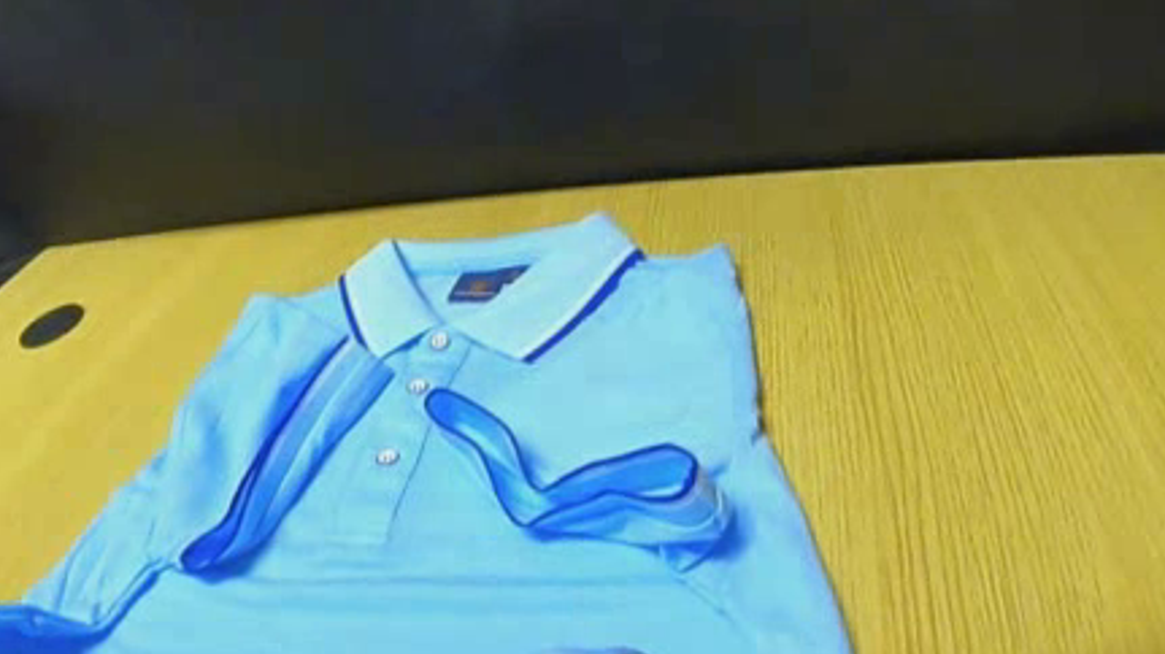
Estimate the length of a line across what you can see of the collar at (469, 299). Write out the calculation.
Real span ≈ 15.1 cm
Edge pixels: (348, 315), (616, 280)
Span in pixels = √((616 − 348)² + (315 − 280)²) = 270 px
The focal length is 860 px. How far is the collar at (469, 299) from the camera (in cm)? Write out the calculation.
Distance = focal length × real span / span in pixels = 860 × 15.1 / 270 = 48.1 cm
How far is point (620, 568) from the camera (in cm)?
29.1
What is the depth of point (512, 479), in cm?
31.9
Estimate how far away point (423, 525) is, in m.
0.324
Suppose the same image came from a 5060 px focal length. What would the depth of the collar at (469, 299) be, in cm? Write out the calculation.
Distance = focal length × real span / span in pixels = 5060 × 15.1 / 270 = 283.0 cm
